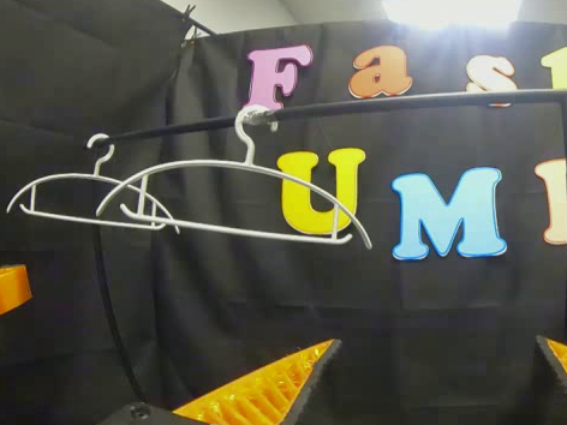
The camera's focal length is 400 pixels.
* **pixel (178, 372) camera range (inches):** 55
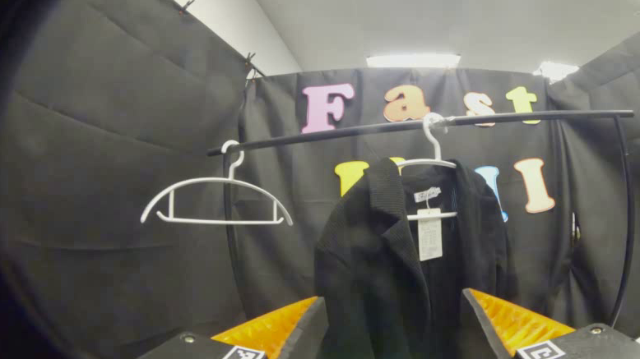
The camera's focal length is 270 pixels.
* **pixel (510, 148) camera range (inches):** 40
